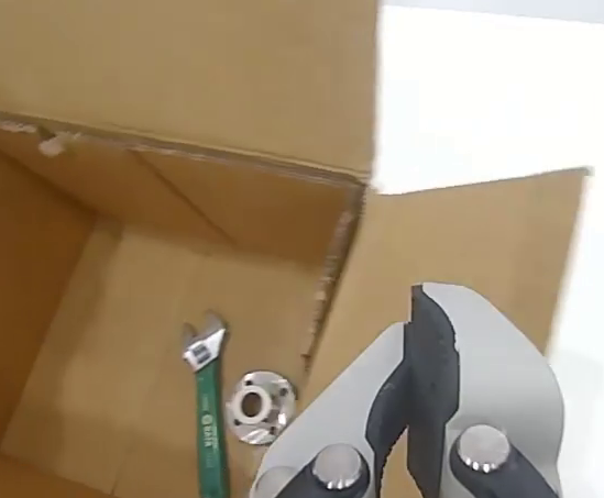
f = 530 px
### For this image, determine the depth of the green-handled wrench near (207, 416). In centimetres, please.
41.6 centimetres

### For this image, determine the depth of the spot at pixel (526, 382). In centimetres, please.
9.1 centimetres

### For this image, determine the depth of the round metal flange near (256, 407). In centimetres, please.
41.4 centimetres

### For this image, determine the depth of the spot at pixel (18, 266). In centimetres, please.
47.0 centimetres

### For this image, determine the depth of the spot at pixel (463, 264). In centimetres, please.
21.3 centimetres

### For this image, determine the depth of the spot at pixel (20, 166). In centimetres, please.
45.7 centimetres

